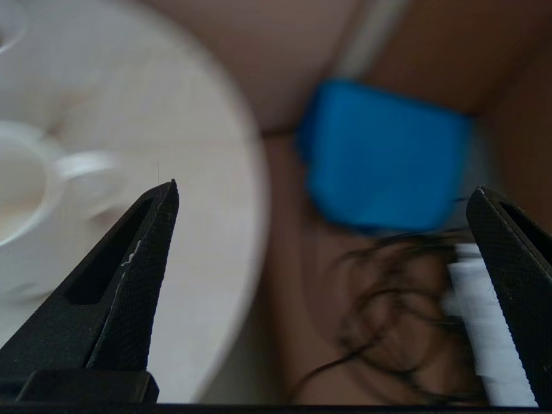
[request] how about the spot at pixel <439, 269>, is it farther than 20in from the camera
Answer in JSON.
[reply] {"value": true}
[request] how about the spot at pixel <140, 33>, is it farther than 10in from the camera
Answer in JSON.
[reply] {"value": true}
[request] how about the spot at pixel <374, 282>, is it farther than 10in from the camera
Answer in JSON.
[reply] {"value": true}
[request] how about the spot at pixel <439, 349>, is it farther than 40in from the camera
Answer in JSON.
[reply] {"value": false}
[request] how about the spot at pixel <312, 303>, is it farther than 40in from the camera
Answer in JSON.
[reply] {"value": false}
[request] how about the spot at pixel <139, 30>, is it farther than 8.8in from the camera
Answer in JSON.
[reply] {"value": true}
